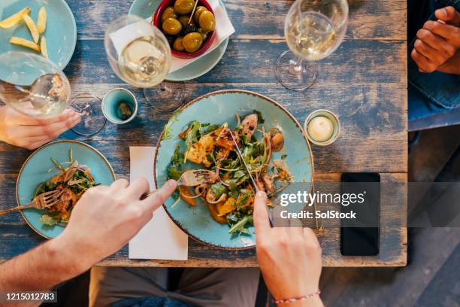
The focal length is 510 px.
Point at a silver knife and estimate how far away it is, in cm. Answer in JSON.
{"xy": [249, 174], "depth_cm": 84.3}
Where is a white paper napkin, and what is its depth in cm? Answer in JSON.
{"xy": [160, 225], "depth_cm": 89.0}
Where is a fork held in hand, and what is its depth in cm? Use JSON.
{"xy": [192, 179], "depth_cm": 85.1}
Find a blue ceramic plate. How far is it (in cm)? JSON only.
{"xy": [220, 115], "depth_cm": 87.1}
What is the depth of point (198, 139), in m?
0.865
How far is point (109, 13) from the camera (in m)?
0.904
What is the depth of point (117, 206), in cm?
76.7
